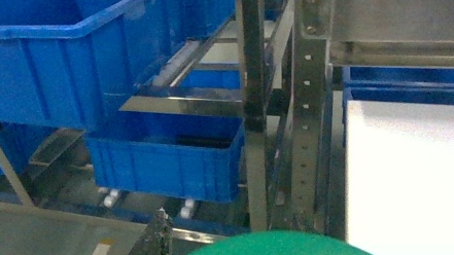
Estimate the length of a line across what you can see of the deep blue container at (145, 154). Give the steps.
Physical size ≈ 40.8 cm
Opposite edges: (90, 151), (239, 161)
Size in the image = √((239 − 90)² + (161 − 151)²) = 149 px
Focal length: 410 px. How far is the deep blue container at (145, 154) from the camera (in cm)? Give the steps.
Distance from the camera = focal length × physical size ÷ size in the image = 410 × 40.8 ÷ 149 = 112.3 cm
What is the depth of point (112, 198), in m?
1.150
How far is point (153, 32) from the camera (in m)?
0.812
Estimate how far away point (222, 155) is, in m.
1.005
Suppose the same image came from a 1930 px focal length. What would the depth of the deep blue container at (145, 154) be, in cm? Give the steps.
Distance from the camera = focal length × physical size ÷ size in the image = 1930 × 40.8 ÷ 149 = 528.5 cm
